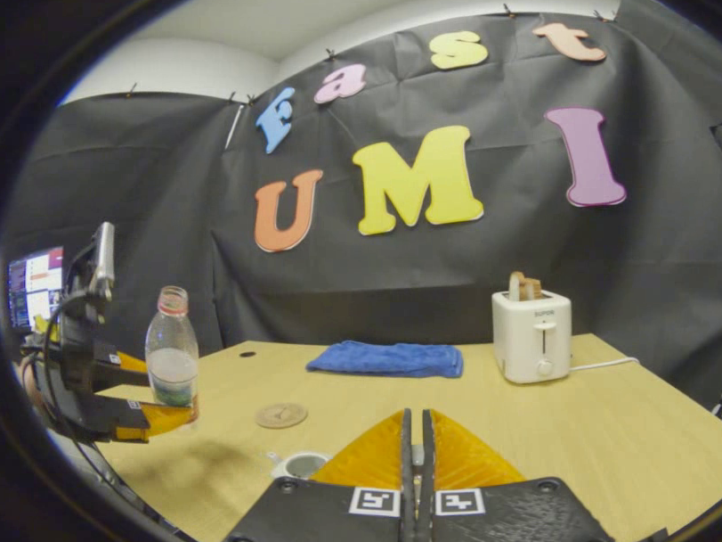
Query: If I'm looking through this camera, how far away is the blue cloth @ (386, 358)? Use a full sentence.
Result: In camera coordinates, the blue cloth @ (386, 358) has a depth of 24.6 inches.
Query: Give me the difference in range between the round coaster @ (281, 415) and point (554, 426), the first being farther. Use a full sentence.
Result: The round coaster @ (281, 415) is farther from the camera than point (554, 426) by 6.1 inches.
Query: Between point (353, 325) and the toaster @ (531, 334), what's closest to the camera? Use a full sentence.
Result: Measured from the camera, the closer of point (353, 325) and the toaster @ (531, 334) is the toaster @ (531, 334).
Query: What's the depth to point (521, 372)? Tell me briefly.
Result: The range from the camera to point (521, 372) is 15.8 inches.
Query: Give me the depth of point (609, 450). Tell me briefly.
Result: The camera's distance to point (609, 450) comes out to 6.3 inches.
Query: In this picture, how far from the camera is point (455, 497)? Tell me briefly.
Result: The camera sees point (455, 497) at a depth of 2.2 inches.
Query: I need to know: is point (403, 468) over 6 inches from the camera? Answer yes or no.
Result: No.
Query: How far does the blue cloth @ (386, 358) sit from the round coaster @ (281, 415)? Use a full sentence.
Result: As the crow flies, the round coaster @ (281, 415) to the blue cloth @ (386, 358) is 11.7 inches.
